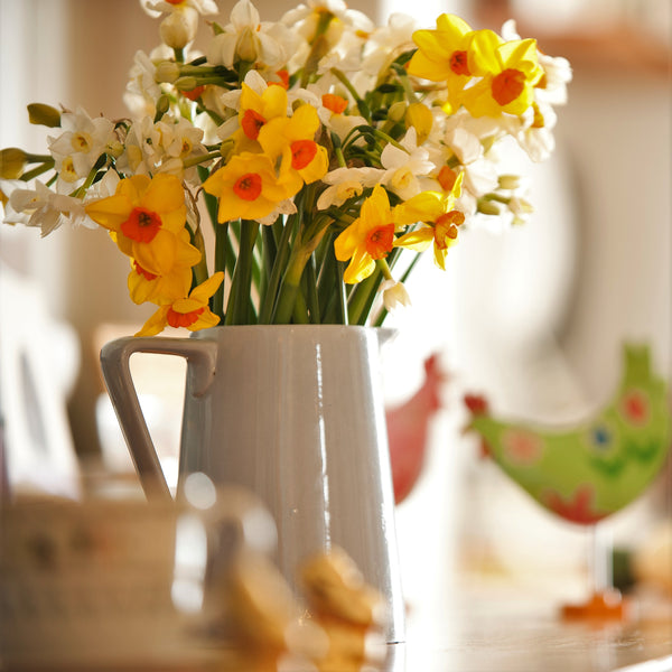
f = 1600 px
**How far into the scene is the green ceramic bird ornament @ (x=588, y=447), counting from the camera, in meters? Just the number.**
1.178

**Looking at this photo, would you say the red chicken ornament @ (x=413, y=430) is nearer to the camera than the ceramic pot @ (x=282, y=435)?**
No

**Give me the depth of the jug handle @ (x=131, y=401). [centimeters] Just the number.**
84.4

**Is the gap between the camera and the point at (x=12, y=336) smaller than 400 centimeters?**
Yes

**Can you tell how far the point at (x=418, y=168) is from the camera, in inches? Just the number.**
32.9

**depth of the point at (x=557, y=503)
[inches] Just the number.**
45.6

